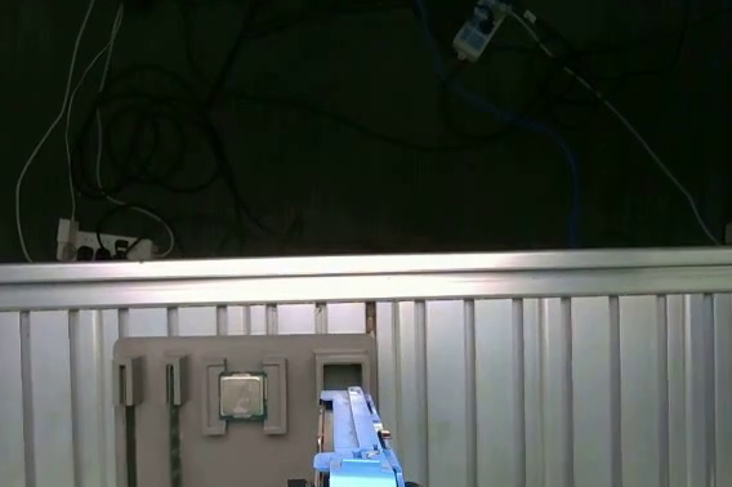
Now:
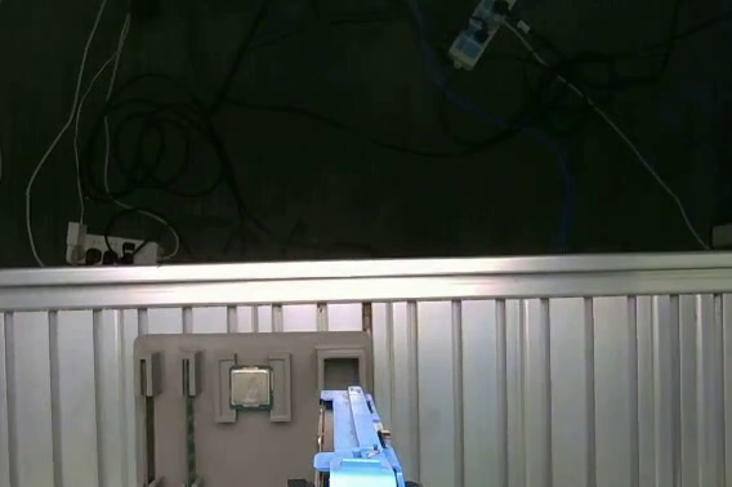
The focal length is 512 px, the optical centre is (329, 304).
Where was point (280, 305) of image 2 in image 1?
[275, 305]
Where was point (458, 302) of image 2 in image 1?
[470, 301]
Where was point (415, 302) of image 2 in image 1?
[424, 301]
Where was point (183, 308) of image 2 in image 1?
[168, 308]
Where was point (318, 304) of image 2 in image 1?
[317, 304]
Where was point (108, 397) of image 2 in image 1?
[86, 406]
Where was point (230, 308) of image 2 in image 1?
[219, 308]
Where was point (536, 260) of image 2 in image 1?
[557, 256]
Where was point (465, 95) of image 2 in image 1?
[470, 88]
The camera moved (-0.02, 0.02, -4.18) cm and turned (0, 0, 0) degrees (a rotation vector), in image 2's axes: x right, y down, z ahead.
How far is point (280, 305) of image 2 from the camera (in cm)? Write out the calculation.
In image 1: (275, 305)
Lens distortion: small
Corrected for the turn = (275, 305) rotated by (0, 0, 0) degrees = (275, 305)
Parallax in x = 275 − 280 = -5 px, too small to triangulate
Depth ≈ 45.4 cm
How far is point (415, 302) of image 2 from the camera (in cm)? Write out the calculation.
In image 1: (424, 301)
Lens distortion: small
Corrected for the turn = (424, 301) rotated by (0, 0, 0) degrees = (424, 301)
Parallax in x = 424 − 415 = 9 px, too small to triangulate
Depth ≈ 45.5 cm
